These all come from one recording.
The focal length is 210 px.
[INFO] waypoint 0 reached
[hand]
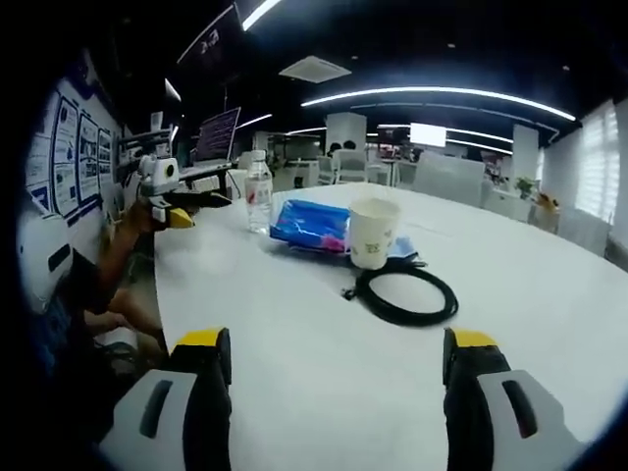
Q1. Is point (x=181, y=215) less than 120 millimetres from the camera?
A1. No

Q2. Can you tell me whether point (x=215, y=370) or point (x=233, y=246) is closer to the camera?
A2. Point (x=215, y=370)

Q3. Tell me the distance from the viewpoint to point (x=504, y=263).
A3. 352 millimetres

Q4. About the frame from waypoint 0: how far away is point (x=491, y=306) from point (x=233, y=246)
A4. 459 millimetres

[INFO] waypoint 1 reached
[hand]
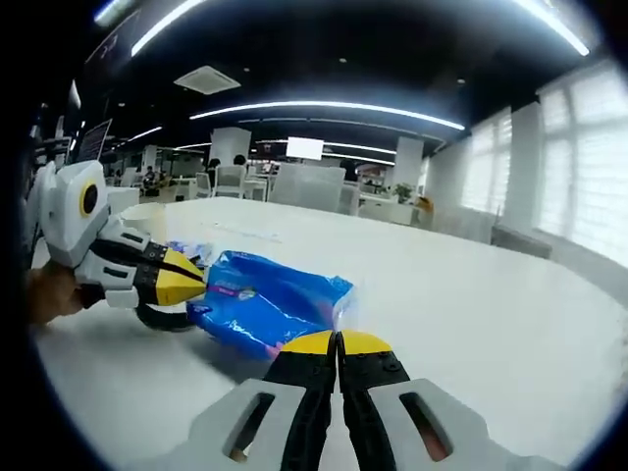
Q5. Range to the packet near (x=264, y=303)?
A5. 155 millimetres

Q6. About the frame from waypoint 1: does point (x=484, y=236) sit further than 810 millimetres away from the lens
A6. Yes

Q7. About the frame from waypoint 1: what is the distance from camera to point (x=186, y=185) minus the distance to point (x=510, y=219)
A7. 1708 millimetres

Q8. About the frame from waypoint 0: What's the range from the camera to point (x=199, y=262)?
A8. 309 millimetres

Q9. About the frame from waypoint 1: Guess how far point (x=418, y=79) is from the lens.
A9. 2176 millimetres

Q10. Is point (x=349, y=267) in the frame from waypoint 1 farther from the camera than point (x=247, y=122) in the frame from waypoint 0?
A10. No

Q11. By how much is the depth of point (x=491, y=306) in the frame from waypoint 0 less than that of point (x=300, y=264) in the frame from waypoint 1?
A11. 160 millimetres

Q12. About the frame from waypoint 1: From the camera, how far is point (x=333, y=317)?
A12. 140 millimetres

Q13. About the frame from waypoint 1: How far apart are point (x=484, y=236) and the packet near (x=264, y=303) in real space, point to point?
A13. 1463 millimetres

